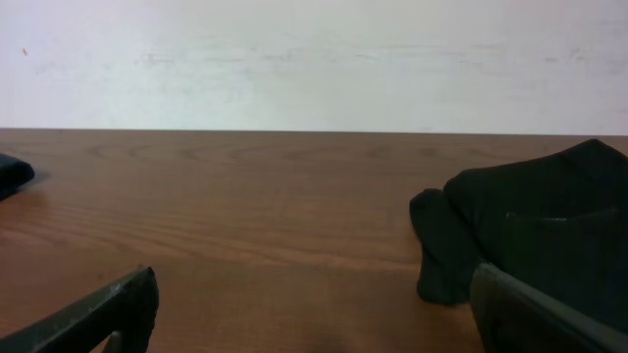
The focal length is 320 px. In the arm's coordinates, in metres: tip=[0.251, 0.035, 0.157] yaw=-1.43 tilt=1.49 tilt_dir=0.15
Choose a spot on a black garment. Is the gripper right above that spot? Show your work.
Black garment: at (528, 216)
Where the gripper would land: below the image
Offset right in the image ≈ 0.198 m
Offset up in the image ≈ 0.181 m
Image right, in the arm's axes = (cos(yaw), sin(yaw)) = (cos(-1.43), sin(-1.43)) = (0.140, -0.990)
Image up, in the arm's axes = (-sin(yaw), cos(yaw)) = (0.990, 0.140)
Move = offset right · image right + offset up · image up = 0.198 · (0.140, -0.990) + 0.181 · (0.990, 0.140) = (0.207, -0.171) m
New position = tip + move = (0.251, 0.035) + (0.207, -0.171) = (0.458, -0.136) m
Distance to move = √(0.207² + (-0.171)²) = 0.268 m
Lined up (within 0.02 m)? 0.268 ≥ 0.02, so no
